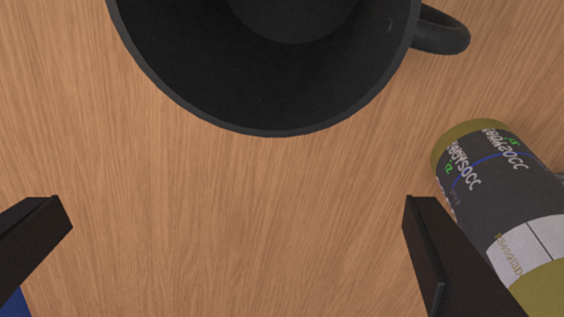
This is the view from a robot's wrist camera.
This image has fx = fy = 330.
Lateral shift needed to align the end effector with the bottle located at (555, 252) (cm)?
right: 12.9 centimeters
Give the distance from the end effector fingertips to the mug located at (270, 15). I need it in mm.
131 millimeters
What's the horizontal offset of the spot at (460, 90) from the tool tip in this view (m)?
right: 0.123 meters
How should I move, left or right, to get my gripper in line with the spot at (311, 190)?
right
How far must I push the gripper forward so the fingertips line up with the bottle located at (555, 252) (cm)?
1.9 centimeters
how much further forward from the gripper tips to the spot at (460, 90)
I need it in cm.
13.2 centimeters
